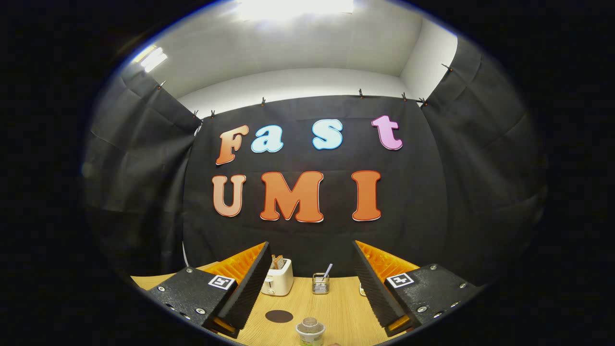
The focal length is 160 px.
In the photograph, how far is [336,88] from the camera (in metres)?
1.610

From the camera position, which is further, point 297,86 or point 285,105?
point 297,86

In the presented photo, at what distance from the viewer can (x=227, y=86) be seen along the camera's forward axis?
5.986 ft

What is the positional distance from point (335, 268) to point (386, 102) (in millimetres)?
1250

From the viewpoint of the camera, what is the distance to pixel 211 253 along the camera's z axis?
2.618 ft

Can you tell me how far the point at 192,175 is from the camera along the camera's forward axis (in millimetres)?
987

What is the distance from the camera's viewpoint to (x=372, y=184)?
74.1 cm

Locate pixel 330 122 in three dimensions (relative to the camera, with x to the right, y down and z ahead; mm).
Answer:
(119, -396, 907)

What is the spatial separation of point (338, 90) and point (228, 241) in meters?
2.023

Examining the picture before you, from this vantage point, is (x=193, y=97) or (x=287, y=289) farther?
(x=193, y=97)

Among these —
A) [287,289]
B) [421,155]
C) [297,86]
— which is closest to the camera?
[287,289]

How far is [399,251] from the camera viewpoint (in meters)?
0.622

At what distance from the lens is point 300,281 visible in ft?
1.898

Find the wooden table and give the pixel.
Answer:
[346, 308]

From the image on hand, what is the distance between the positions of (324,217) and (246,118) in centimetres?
100.1

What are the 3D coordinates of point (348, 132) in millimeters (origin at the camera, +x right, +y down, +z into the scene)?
(213, -311, 864)

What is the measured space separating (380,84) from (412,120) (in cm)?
130.6

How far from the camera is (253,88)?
1705 mm
